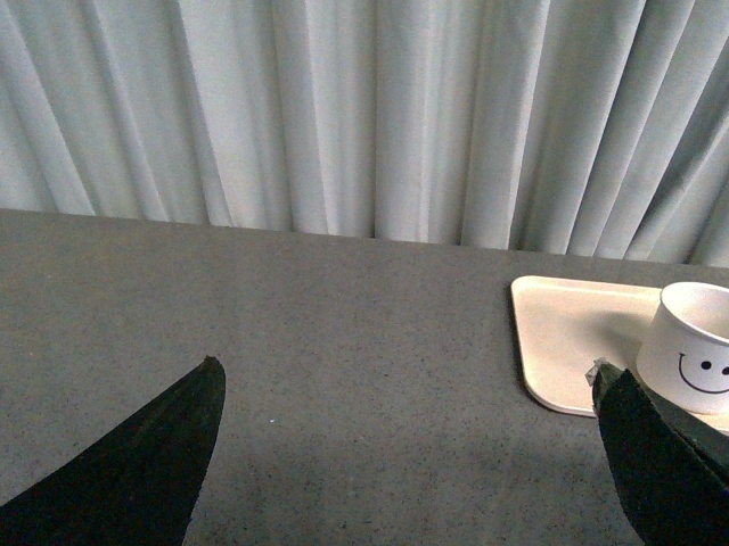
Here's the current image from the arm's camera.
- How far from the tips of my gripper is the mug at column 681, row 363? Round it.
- 0.37m.
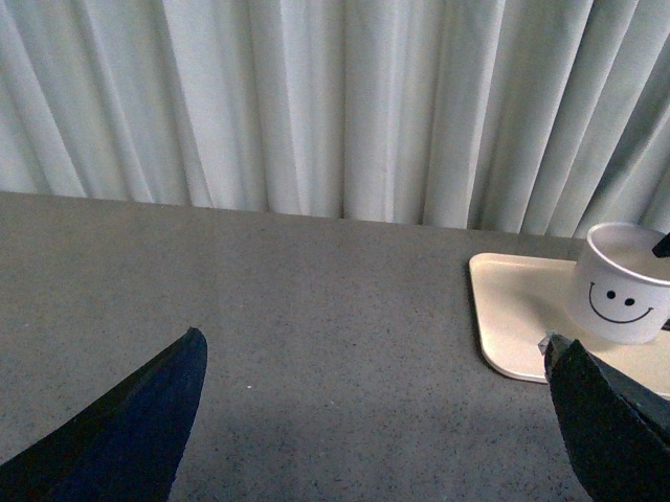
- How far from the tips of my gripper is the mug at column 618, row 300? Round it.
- 0.36m.
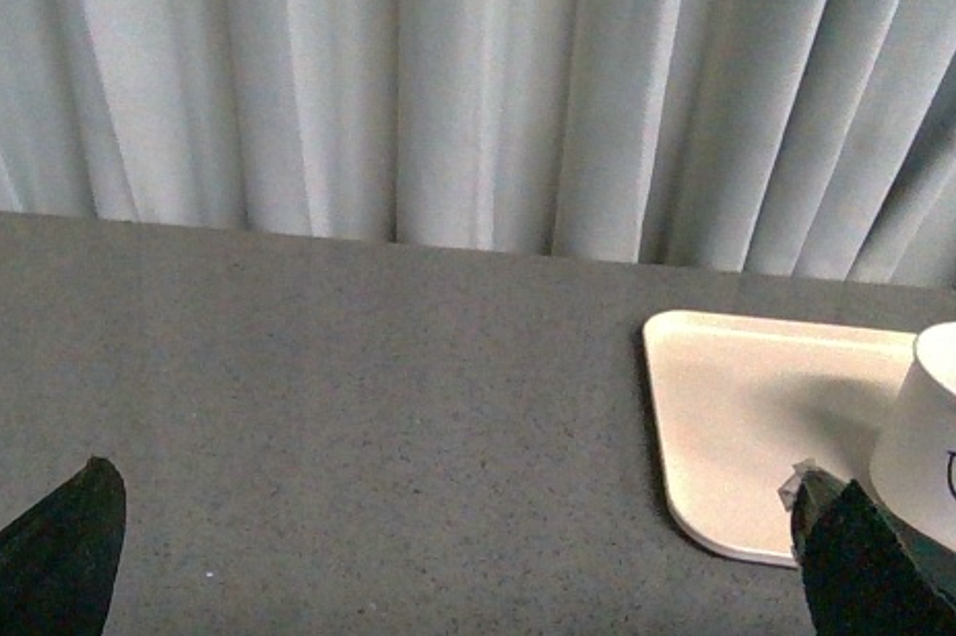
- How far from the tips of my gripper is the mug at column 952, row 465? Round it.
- 0.37m.
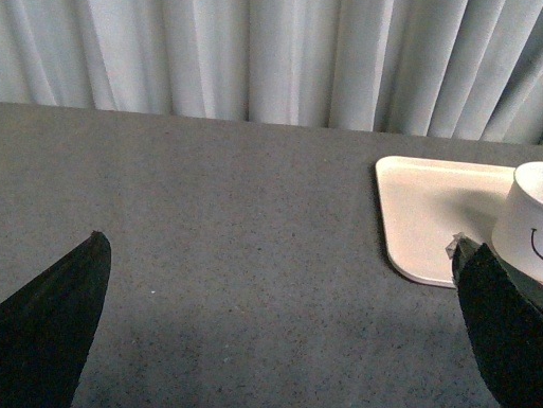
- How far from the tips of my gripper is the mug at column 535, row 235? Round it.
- 0.37m.
